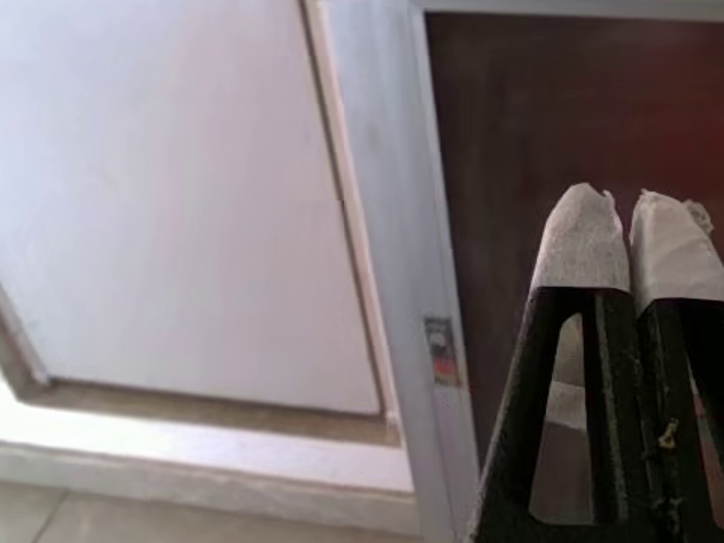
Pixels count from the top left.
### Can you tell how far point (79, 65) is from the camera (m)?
1.047

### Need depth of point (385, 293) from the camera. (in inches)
32.3

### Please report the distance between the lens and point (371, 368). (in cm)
120.7

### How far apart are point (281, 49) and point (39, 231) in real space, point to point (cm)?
43.5

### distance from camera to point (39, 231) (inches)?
48.3

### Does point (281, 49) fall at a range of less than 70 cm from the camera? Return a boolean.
false

